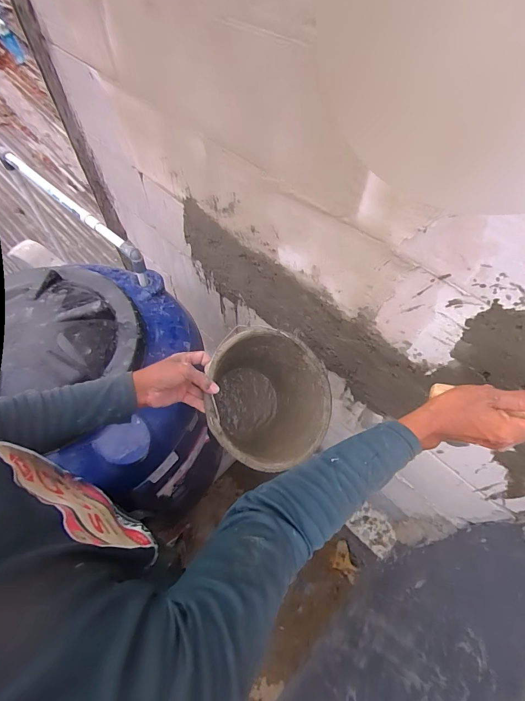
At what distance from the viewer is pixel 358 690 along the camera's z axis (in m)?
0.723

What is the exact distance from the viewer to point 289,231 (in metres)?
0.627

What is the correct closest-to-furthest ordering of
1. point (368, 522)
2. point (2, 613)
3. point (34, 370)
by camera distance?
point (2, 613) → point (34, 370) → point (368, 522)

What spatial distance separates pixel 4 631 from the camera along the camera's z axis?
0.559ft

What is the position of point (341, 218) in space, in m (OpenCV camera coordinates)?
(0.121, -0.201, 0.523)

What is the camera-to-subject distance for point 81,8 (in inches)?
25.46

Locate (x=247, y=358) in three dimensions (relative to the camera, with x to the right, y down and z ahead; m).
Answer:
(-0.031, 0.017, 0.740)

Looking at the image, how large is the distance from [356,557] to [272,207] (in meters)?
1.292

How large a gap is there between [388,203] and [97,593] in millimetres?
491

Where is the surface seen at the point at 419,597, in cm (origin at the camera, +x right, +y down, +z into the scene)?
(37.1, 58.0, 80.7)

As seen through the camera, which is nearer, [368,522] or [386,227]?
[386,227]

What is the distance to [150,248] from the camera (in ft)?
3.824

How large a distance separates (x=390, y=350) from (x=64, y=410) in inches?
21.01

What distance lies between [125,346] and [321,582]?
113.7cm

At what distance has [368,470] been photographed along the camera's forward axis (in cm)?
41.3

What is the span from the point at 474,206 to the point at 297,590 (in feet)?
4.408

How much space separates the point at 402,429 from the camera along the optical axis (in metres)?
0.427

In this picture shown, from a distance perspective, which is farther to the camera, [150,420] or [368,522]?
[368,522]

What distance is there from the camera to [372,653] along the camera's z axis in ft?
2.628

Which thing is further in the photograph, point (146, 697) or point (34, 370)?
point (34, 370)

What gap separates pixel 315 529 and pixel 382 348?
0.361m

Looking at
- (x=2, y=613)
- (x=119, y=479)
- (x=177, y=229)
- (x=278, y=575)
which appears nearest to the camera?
(x=2, y=613)

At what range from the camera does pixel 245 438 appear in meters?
0.753
